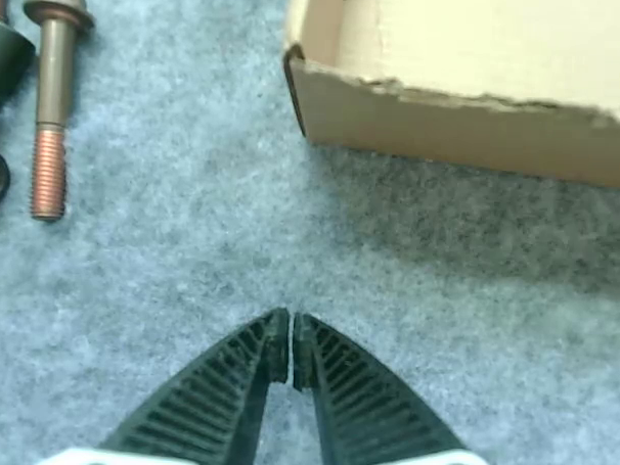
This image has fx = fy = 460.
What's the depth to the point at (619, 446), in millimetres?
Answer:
128
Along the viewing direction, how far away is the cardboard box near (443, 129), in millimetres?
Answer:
112
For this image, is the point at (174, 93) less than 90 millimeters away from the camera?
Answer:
nope
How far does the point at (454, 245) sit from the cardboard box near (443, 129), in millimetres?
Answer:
41
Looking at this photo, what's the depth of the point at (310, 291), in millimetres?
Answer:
140
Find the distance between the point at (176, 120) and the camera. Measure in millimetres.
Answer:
151
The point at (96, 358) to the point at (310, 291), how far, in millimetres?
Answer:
67
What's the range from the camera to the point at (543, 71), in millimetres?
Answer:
145
